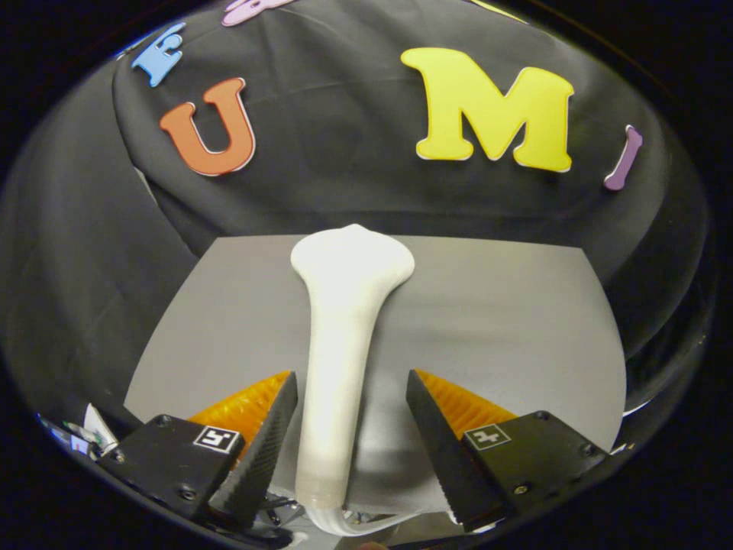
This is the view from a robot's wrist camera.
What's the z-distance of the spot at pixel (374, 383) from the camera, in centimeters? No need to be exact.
17
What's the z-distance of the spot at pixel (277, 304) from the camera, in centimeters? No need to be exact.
24
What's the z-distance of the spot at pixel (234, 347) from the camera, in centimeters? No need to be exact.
20
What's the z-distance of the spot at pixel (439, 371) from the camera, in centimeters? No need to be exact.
17
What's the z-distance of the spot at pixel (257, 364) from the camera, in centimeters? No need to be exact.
19
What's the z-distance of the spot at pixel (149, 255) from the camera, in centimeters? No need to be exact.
54
